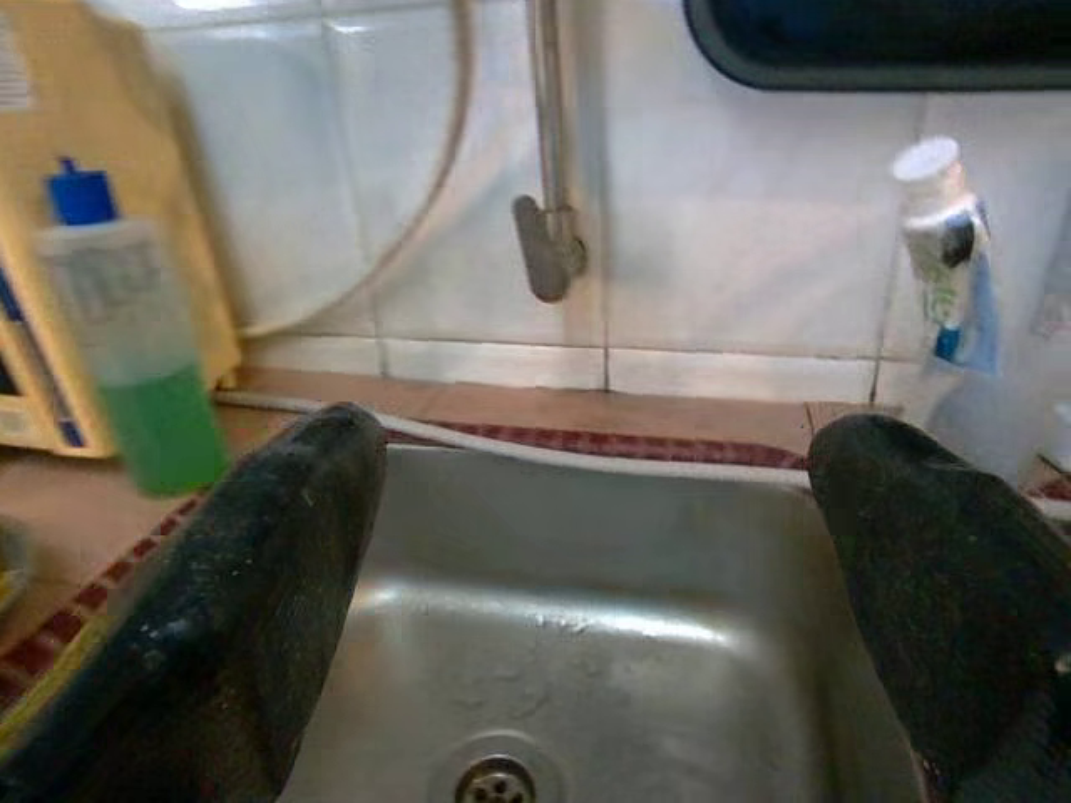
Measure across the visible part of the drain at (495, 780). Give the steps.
True size ≈ 4.5 cm
Edges: (461, 780), (531, 780)
Size in the image = 531 − 461 = 70 px
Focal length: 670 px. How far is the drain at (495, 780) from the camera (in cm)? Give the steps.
Distance = focal length × true size / size in the image = 670 × 4.5 / 70 = 43.1 cm
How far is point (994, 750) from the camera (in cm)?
6.3
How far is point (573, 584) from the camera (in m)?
0.510
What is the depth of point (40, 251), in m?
0.372
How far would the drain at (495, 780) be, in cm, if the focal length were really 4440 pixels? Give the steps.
Distance = focal length × true size / size in the image = 4440 × 4.5 / 70 = 285.4 cm
